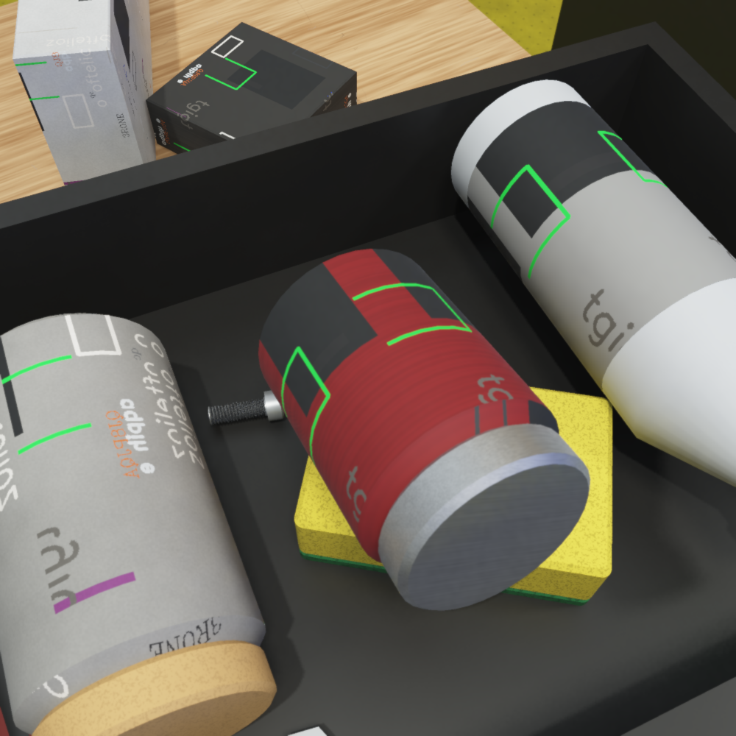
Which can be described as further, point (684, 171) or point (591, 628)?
point (684, 171)

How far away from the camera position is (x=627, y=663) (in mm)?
285

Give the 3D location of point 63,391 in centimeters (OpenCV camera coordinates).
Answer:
(-9.5, 0.7, 25.2)

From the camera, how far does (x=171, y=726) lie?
21.9 centimetres

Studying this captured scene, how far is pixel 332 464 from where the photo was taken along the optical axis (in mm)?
226

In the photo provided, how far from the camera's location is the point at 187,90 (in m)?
0.407

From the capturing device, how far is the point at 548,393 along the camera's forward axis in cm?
30.4

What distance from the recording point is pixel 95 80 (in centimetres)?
33.1

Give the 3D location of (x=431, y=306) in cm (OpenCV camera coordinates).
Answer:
(1.9, -1.8, 24.1)

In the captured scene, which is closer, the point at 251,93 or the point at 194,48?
the point at 251,93

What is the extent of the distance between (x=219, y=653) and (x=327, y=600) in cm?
7.9

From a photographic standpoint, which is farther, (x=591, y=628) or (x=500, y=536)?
(x=591, y=628)

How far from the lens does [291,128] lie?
1.071 ft

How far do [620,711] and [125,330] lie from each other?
213 mm

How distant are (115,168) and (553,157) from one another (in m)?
0.196

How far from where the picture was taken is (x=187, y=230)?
0.335 metres

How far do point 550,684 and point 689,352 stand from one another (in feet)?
0.404
